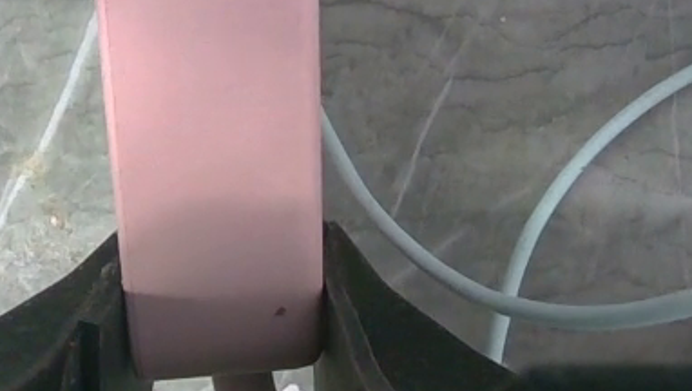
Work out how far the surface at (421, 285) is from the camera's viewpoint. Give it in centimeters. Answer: 17.1 centimeters
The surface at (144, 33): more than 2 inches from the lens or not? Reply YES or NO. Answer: YES
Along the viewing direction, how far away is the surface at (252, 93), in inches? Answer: 3.8 inches
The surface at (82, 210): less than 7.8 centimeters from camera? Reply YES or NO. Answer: NO
